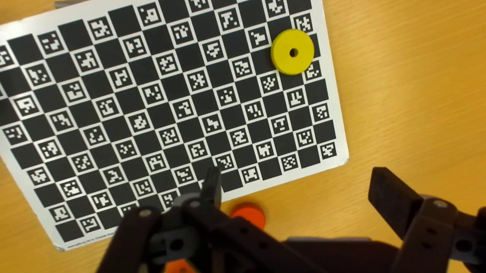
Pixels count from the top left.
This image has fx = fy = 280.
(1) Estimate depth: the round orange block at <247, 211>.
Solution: 276 mm
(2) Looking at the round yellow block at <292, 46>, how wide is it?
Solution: 37 mm
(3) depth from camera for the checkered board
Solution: 239 mm
